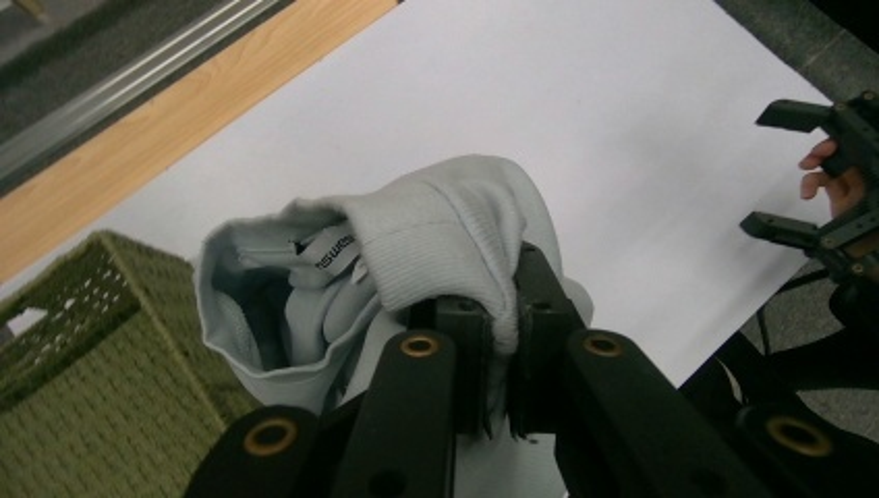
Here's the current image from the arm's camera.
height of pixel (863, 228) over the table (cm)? 15.9
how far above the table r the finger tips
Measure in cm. 32.9
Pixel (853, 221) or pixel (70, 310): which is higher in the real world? pixel (853, 221)
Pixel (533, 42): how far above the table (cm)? 0.0
